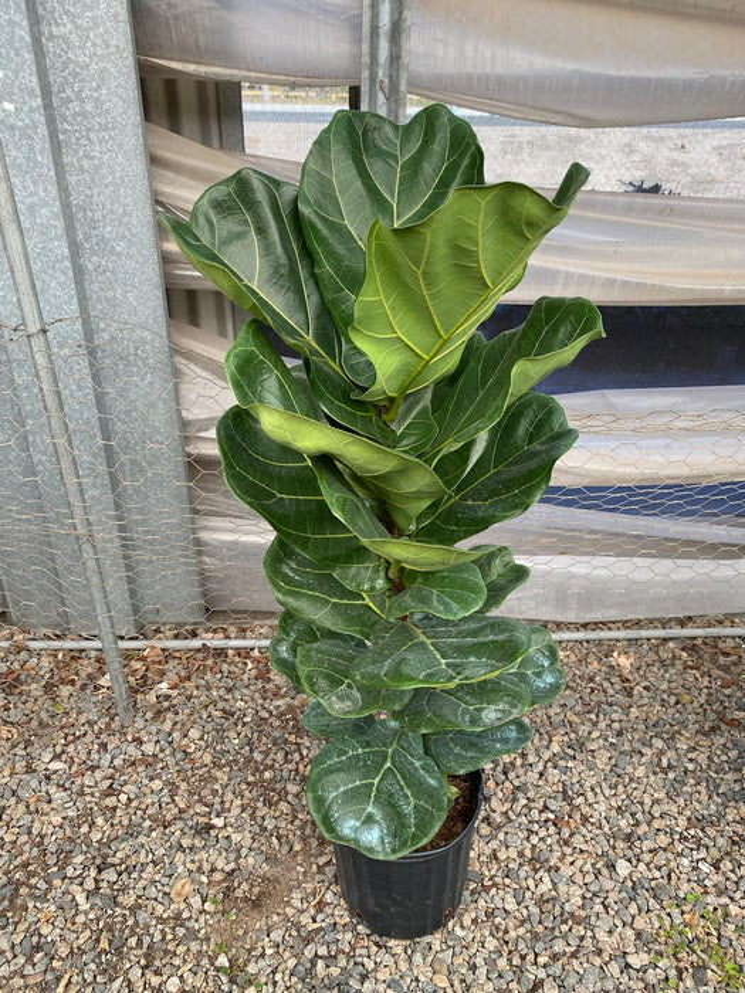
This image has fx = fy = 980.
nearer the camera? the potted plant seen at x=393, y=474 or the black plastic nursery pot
the potted plant
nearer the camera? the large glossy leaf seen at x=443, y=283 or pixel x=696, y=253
the large glossy leaf seen at x=443, y=283
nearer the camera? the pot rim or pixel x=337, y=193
pixel x=337, y=193
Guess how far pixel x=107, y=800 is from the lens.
7.6 ft
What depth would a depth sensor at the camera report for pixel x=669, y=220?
7.9 ft
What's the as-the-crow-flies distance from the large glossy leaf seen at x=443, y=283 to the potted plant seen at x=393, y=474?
1.0 ft
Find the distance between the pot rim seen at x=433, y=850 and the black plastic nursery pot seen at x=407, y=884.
0.3 ft
